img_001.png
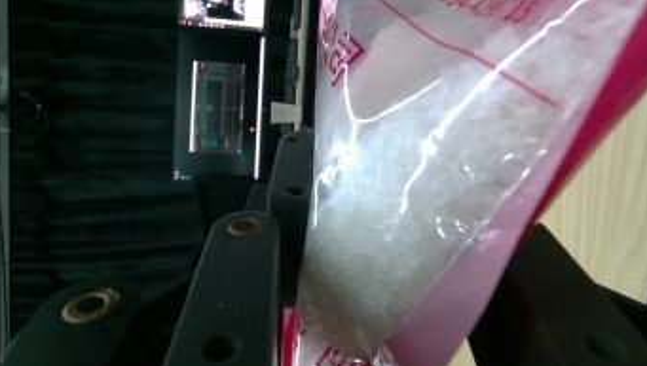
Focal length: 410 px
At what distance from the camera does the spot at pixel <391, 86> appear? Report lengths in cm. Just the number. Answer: 7.4
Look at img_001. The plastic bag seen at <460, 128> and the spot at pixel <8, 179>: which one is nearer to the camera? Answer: plastic bag seen at <460, 128>
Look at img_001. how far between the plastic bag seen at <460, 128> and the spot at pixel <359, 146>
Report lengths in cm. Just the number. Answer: 2.0
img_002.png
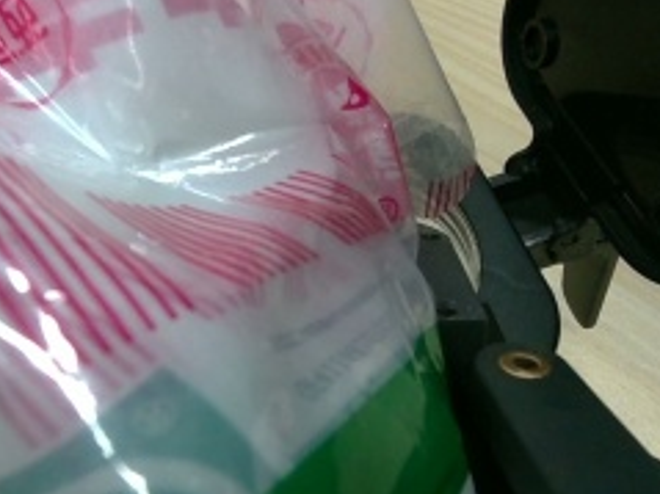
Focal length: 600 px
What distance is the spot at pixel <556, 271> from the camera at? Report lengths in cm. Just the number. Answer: 20.4
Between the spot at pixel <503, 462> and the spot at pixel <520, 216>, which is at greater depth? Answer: spot at pixel <520, 216>
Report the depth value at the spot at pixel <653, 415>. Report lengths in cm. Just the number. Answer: 17.7
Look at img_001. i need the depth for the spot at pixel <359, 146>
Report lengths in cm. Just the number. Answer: 7.6
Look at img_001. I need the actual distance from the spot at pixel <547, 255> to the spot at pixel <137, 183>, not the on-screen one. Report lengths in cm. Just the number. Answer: 223.4
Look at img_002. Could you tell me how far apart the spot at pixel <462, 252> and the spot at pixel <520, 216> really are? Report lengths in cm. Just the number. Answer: 1.7
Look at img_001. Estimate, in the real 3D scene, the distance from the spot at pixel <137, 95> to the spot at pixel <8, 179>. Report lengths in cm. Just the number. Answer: 75.8
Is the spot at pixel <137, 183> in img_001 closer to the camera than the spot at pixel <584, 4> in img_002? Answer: No.
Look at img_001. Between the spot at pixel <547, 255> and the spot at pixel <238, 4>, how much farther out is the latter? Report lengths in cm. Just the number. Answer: 165.1
